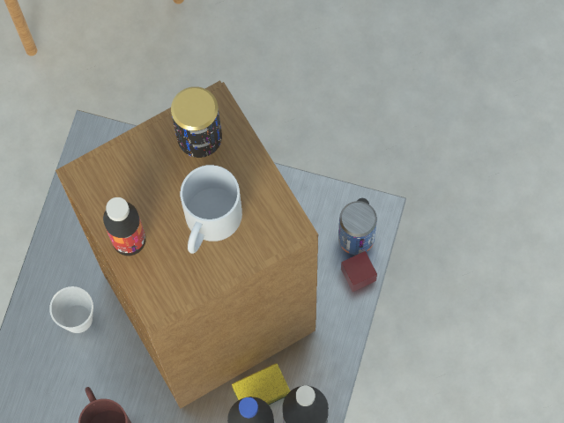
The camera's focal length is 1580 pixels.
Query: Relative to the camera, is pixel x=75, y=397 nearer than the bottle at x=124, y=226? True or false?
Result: false
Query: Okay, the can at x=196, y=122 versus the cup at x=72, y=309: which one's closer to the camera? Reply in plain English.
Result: The can is closer to the camera.
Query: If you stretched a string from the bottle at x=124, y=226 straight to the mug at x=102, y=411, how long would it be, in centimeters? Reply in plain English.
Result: I'd say 71 cm.
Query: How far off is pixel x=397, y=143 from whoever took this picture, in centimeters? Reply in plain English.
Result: It's roughly 376 cm from the lens.
